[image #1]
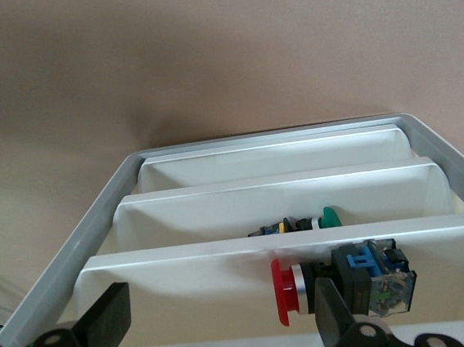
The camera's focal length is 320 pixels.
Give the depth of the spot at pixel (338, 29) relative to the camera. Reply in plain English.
The spot at pixel (338, 29) is at a depth of 264 millimetres.
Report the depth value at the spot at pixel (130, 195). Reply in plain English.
The spot at pixel (130, 195) has a depth from the camera of 298 millimetres.
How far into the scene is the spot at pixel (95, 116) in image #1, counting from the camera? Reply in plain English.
The spot at pixel (95, 116) in image #1 appears at a camera distance of 327 millimetres.
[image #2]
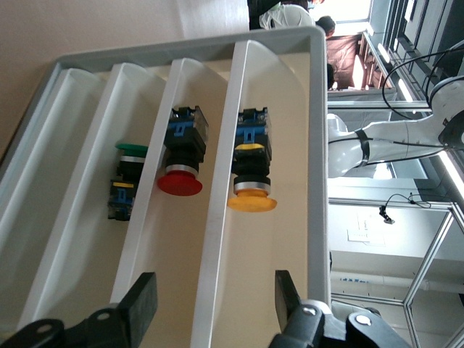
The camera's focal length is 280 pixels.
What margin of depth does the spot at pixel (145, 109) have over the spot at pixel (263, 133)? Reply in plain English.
Seen from the camera, the spot at pixel (145, 109) lies further off than the spot at pixel (263, 133) by about 102 millimetres.
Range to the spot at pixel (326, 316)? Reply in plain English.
The depth of the spot at pixel (326, 316) is 111 millimetres.
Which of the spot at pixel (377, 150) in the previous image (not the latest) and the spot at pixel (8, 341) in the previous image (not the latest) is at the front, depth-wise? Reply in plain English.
Out of the spot at pixel (377, 150) in the previous image (not the latest) and the spot at pixel (8, 341) in the previous image (not the latest), closest to the camera is the spot at pixel (8, 341) in the previous image (not the latest).
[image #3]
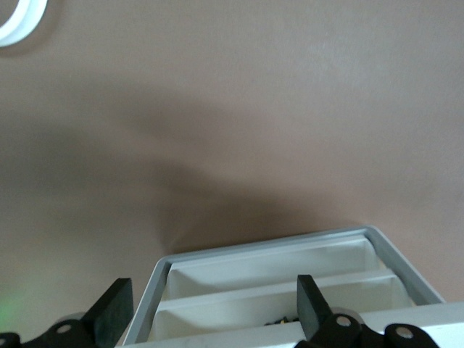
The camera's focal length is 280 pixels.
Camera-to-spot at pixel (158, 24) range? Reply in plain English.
In this image, the depth of the spot at pixel (158, 24) is roughly 280 millimetres.
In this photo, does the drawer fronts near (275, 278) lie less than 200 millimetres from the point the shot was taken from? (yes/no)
No
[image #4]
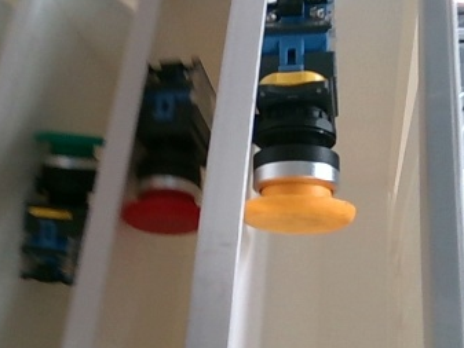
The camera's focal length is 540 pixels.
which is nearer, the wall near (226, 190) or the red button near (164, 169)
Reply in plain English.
Comparing the wall near (226, 190) and the red button near (164, 169), the smaller distance from the camera belongs to the wall.
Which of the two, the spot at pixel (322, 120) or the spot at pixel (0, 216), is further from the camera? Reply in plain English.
In this photo, of the spot at pixel (322, 120) and the spot at pixel (0, 216), the more distant one is the spot at pixel (0, 216).
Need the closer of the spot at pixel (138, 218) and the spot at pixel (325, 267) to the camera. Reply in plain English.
In this photo, of the spot at pixel (138, 218) and the spot at pixel (325, 267), the one closer to the camera is the spot at pixel (138, 218).
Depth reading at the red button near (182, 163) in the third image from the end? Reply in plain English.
In camera coordinates, the red button near (182, 163) in the third image from the end has a depth of 241 millimetres.
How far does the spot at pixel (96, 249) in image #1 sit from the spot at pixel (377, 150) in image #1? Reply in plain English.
The distance of the spot at pixel (377, 150) in image #1 from the spot at pixel (96, 249) in image #1 is about 252 millimetres.
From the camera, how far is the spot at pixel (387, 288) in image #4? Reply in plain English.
Seen from the camera, the spot at pixel (387, 288) in image #4 lies at a depth of 287 millimetres.
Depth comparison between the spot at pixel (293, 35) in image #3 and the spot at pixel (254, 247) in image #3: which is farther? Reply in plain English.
Of the spot at pixel (293, 35) in image #3 and the spot at pixel (254, 247) in image #3, the more distant from the viewpoint is the spot at pixel (254, 247) in image #3.
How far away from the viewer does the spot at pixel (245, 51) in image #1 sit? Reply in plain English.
The distance between the camera and the spot at pixel (245, 51) in image #1 comes out to 281 millimetres.
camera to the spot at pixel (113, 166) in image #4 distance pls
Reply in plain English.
The camera is separated from the spot at pixel (113, 166) in image #4 by 231 millimetres.
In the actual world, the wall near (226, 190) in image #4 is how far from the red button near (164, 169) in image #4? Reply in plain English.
The distance of the wall near (226, 190) in image #4 from the red button near (164, 169) in image #4 is about 99 millimetres.
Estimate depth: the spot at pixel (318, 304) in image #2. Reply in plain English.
The distance between the lens and the spot at pixel (318, 304) in image #2 is 126 millimetres.
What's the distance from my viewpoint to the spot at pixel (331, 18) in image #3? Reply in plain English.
The spot at pixel (331, 18) in image #3 is at a depth of 275 millimetres.
